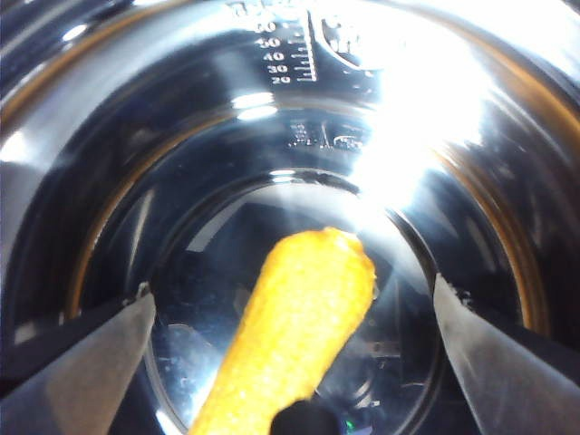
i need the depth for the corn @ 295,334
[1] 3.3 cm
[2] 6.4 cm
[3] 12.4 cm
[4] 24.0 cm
[3]

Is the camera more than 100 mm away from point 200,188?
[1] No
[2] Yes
[2]

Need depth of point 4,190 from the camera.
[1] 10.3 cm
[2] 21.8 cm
[1]

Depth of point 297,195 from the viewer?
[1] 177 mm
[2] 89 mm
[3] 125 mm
[1]

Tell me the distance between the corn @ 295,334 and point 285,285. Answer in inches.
0.6 in

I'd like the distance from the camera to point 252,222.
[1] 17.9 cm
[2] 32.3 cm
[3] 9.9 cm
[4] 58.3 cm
[1]

